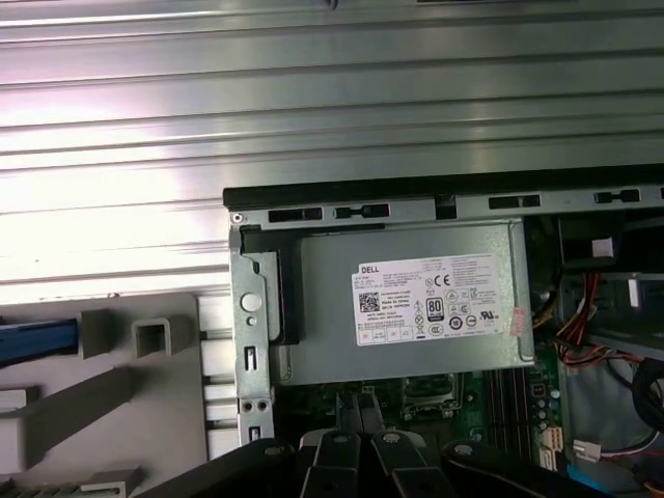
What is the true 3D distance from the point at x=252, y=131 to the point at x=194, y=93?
Best guess: 6.5 cm.
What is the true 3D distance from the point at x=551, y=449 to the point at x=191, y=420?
Best guess: 31.0 cm.
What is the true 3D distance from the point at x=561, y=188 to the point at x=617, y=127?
Best guess: 25.3 cm.
